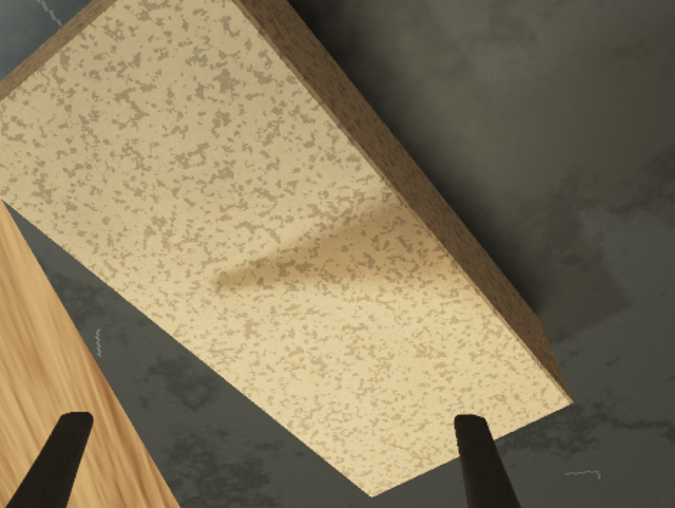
[INFO] the box @ [261, 213] depth from viewpoint (inches): 6
[INFO] estimated 3D distance, the surface at [661, 299] to the box @ [261, 213] (inches): 5
[INFO] distance the surface at [396, 185] to the surface at [118, 320] (inches): 4
[INFO] depth at the surface at [118, 320] (inches): 8
